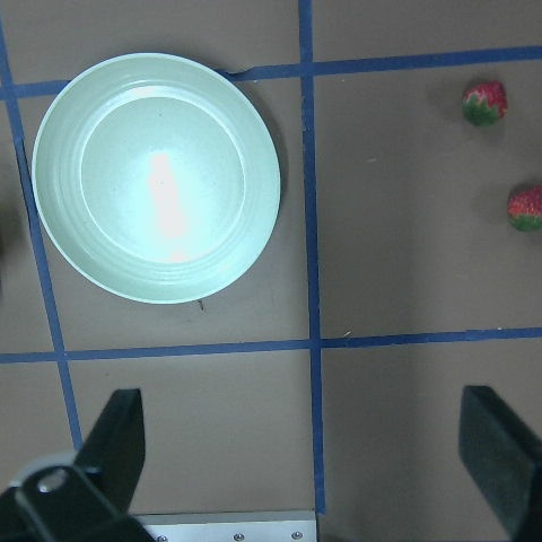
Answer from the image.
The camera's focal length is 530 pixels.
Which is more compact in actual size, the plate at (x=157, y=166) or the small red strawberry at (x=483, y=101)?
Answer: small red strawberry
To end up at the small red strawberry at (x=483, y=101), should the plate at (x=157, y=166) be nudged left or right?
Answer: right
